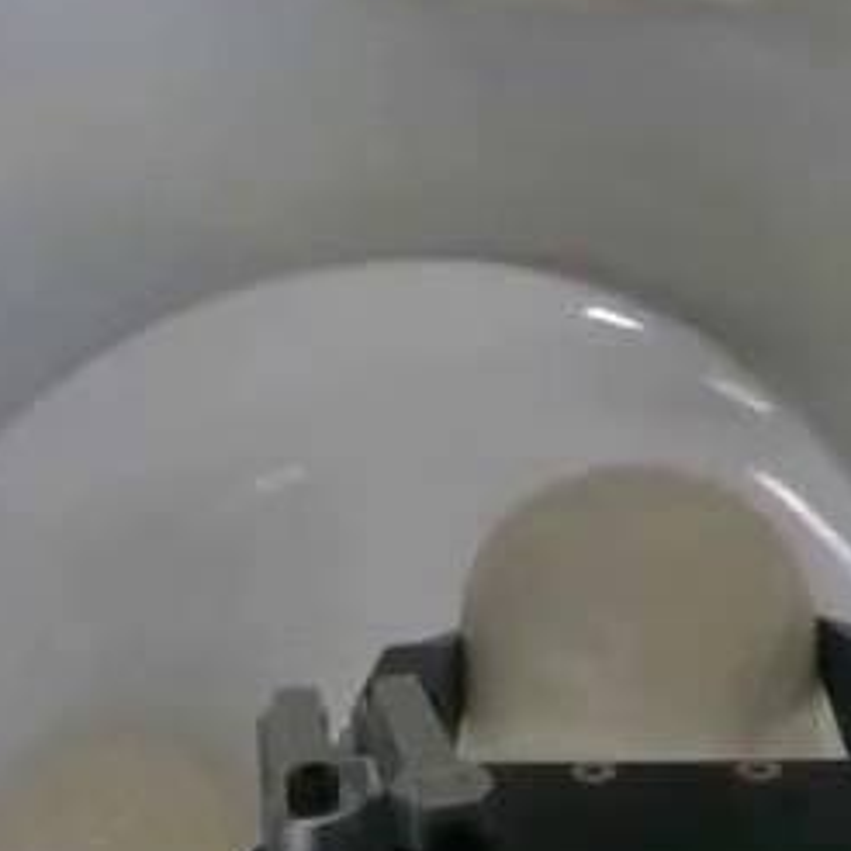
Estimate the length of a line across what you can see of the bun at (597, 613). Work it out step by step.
Physical size ≈ 7.2 cm
Edges: (462, 616), (815, 610)
Size in the image = sqrt((815 - 462)^2 + (616 - 610)^2) = 353 px
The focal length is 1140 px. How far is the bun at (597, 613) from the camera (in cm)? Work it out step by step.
Depth = focal length * physical size / size in the image = 1140 * 7.2 / 353 = 23.3 cm
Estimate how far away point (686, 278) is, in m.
0.360
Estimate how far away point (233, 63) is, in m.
0.322
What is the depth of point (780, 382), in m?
0.368
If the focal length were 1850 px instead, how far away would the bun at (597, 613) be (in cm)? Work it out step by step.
Depth = focal length * physical size / size in the image = 1850 * 7.2 / 353 = 37.7 cm
